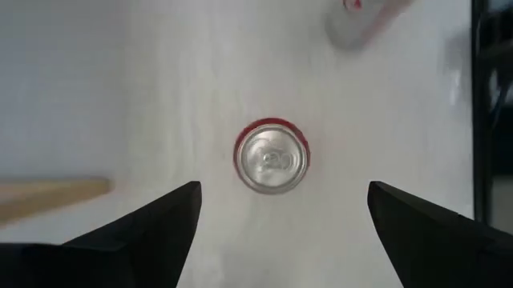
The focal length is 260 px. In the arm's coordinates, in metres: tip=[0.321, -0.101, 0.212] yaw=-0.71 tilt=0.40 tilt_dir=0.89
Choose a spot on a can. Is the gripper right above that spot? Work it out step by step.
Can: at (271, 149)
Spot straight below the gripper: (270, 170)
Error right in the image ≈ 0.001 m
Error up in the image ≈ 0.026 m
Image right, in the arm's axes = (cos(yaw), sin(yaw)) = (cos(-0.71), sin(-0.71)) = (0.758, -0.652)
Image up, in the arm's axes = (-sin(yaw), cos(yaw)) = (0.652, 0.758)
Move = error right × image right + error up × image up = 0.001 × (0.758, -0.652) + 0.026 × (0.652, 0.758) = (0.018, 0.019) m
Goal = tip + move = (0.321, -0.101) + (0.018, 0.019) = (0.339, -0.082) m
Length of the move = √(0.018² + 0.019²) = 0.026 m
Lined up (within 0.02 m)? 0.026 ≥ 0.02, so no
